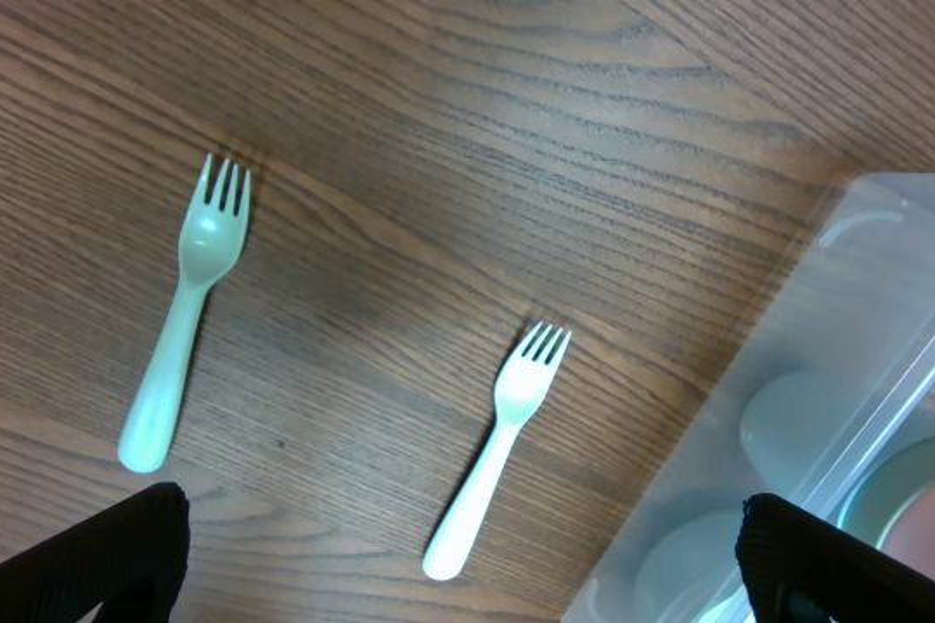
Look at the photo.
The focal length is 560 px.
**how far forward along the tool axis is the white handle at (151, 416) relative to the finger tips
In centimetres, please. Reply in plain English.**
The forward offset of the white handle at (151, 416) from the gripper's fingertips along the tool axis is 14.0 centimetres.

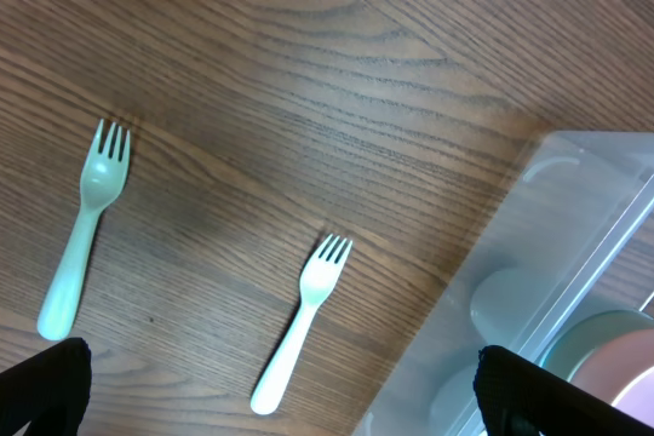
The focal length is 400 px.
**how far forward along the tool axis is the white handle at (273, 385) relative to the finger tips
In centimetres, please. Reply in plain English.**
The forward offset of the white handle at (273, 385) from the gripper's fingertips along the tool axis is 14.1 centimetres.

